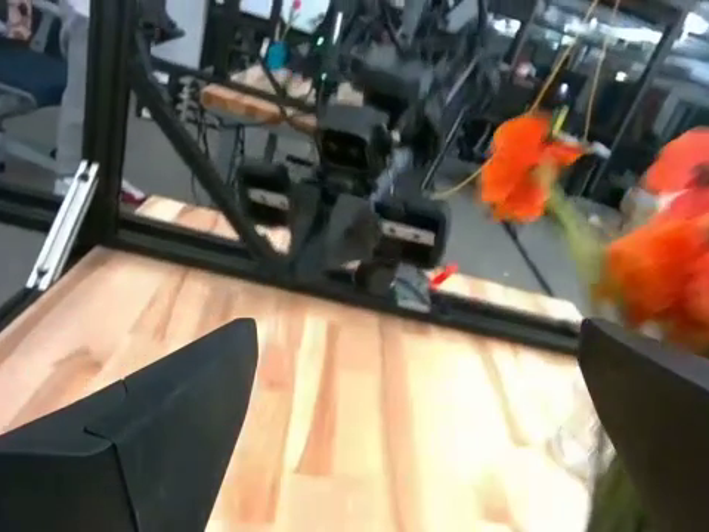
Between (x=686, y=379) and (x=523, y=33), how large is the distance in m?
4.905

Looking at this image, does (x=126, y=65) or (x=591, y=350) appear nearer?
(x=591, y=350)

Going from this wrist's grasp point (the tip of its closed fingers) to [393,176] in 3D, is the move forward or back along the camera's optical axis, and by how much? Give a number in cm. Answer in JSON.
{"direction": "forward", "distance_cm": 31.4}

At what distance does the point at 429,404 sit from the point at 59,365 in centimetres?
36.3

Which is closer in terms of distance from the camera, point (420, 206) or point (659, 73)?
point (420, 206)

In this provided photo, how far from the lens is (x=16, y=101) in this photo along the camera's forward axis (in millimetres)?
2116

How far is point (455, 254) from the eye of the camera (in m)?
3.081

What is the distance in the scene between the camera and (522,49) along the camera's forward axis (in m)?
4.290

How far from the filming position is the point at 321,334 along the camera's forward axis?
59.1cm

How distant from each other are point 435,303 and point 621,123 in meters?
4.690

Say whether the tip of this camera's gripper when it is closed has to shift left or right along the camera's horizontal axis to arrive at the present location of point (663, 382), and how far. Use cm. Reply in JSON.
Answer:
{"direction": "right", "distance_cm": 3.4}

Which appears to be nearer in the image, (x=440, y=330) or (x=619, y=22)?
(x=440, y=330)

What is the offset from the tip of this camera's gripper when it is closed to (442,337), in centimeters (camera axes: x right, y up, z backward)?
(10.5, -8.1, -54.8)

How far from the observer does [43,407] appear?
402mm

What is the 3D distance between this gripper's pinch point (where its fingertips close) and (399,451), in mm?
387

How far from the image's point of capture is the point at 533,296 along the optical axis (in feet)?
2.792

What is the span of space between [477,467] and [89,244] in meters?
0.523

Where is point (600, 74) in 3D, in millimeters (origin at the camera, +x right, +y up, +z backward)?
(2300, 1787, -4288)

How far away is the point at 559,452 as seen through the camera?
20.05 inches

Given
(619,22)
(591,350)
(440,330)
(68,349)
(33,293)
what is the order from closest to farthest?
(591,350), (68,349), (33,293), (440,330), (619,22)

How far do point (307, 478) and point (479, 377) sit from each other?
0.278 m

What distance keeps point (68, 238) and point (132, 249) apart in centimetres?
8.5

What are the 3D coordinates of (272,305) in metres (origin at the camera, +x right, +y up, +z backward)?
(-0.102, -0.049, -0.616)

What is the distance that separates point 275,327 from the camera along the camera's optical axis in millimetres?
578

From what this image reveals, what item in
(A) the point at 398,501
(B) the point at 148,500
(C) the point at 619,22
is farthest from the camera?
(C) the point at 619,22

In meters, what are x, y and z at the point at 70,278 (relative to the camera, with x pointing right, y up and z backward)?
(-0.317, -0.014, -0.555)

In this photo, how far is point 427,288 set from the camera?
708 mm
